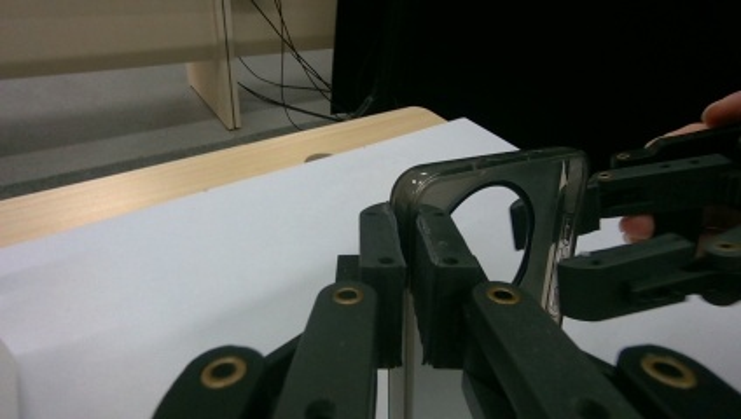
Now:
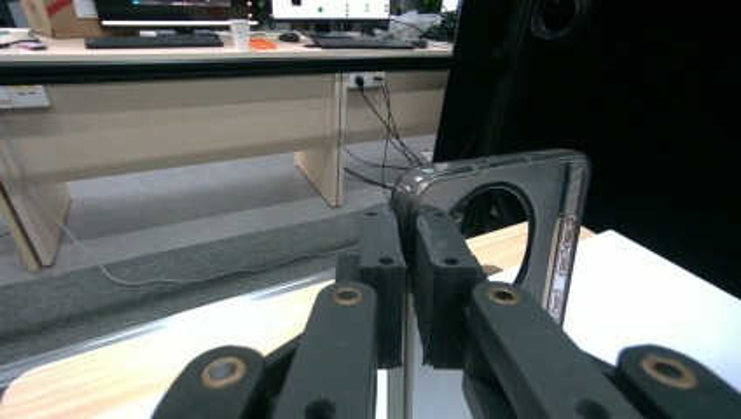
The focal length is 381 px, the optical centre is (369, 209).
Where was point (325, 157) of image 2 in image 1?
[216, 73]
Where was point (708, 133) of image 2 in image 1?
[582, 33]
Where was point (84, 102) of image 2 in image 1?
out of view
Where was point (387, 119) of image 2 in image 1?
[280, 28]
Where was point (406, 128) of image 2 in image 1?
[302, 40]
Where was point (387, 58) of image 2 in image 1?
out of view
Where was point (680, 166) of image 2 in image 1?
[558, 70]
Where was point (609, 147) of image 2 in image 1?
[498, 52]
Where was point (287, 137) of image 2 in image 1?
[162, 45]
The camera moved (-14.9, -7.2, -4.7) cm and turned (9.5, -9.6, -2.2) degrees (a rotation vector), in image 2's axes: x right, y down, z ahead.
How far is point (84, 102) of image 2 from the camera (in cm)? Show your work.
Same point in image 1: out of view, so can't triangulate
Depth by eye ≈ 125.8 cm
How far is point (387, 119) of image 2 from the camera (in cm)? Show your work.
Same point in image 1: (280, 28)
Lens distortion: small
Corrected for the turn = (280, 28) rotated by (-9.5, 9.6, 2.2) degrees = (354, 102)
Parallax in x = 354 − 387 = -33 px
Pixels from centre = 354 − 369 = -15 px
Depth = (focal length × move right − pixels from centre × move ahead) / parallax = (381 × (-14.9) − (-15) × (-4.7)) / (-33) = (-5676.9 − 70.5) / (-33) = -5747.4 / (-33) = 174.2 cm
